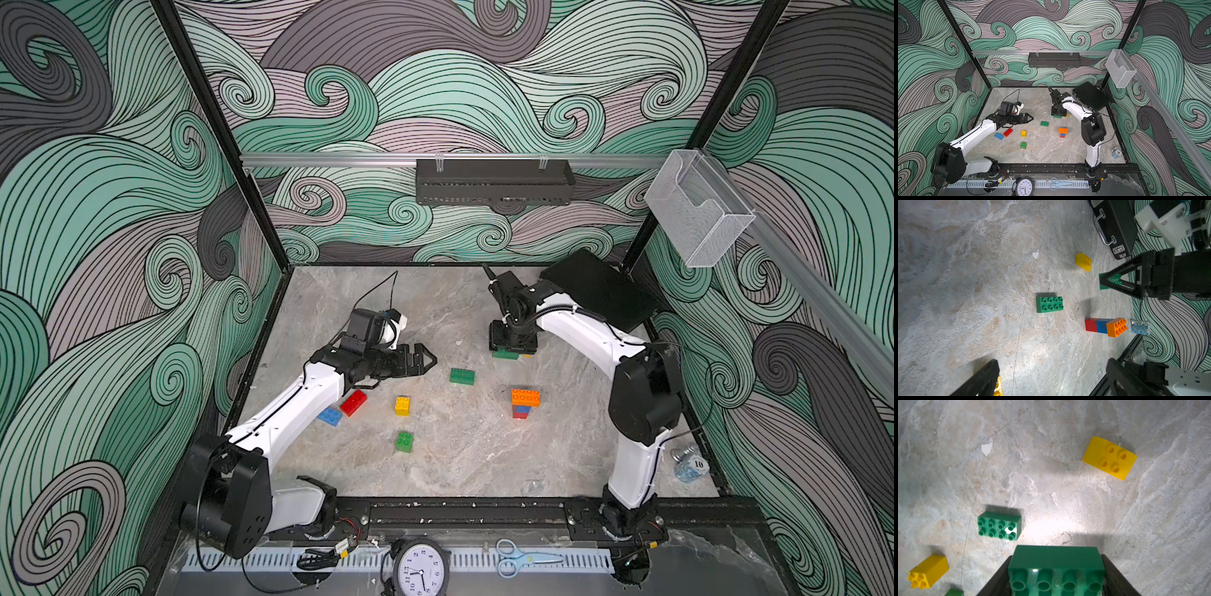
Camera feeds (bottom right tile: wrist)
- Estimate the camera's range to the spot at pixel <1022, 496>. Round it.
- I'd estimate 19 cm.
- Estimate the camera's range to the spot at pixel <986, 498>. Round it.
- I'd estimate 20 cm.
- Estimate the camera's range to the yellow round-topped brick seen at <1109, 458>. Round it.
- I'd estimate 14 cm.
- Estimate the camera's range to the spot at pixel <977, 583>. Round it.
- I'd estimate 26 cm.
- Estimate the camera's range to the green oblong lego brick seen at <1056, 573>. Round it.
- I'd estimate 8 cm.
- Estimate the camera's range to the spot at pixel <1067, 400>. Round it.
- I'd estimate 15 cm.
